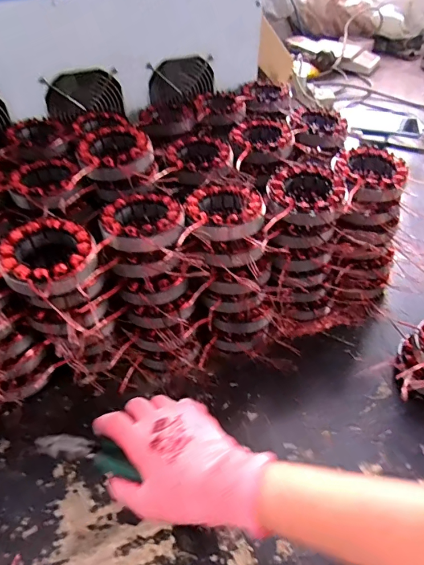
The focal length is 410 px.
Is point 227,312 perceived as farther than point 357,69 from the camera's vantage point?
No

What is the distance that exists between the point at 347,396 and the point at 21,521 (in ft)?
1.184

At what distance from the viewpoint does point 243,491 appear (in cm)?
27.7

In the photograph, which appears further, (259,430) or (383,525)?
(259,430)

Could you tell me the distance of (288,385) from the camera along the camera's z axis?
0.481 meters

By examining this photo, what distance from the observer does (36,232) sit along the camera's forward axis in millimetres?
404

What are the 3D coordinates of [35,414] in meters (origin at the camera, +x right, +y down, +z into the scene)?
(-0.197, 0.148, 0.456)

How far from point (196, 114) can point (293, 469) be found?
0.526m

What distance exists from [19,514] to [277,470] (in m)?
0.259

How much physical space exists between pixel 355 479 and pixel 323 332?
11.28 inches

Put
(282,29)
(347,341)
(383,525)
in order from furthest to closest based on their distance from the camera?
(282,29)
(347,341)
(383,525)

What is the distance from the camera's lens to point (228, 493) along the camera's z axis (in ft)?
0.922

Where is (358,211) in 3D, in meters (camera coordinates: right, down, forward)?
(0.175, -0.085, 0.488)

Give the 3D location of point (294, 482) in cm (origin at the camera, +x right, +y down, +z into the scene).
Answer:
(5.5, 13.3, 27.0)

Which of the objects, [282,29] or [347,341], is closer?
[347,341]

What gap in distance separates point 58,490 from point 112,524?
0.065 metres

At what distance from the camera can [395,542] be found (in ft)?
0.805

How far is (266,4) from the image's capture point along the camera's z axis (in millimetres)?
1389

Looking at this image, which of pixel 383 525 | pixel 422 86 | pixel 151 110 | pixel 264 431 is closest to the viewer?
pixel 383 525

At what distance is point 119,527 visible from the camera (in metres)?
0.373

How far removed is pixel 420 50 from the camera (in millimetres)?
1348

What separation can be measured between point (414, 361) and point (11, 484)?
44.7 cm

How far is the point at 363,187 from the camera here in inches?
18.13
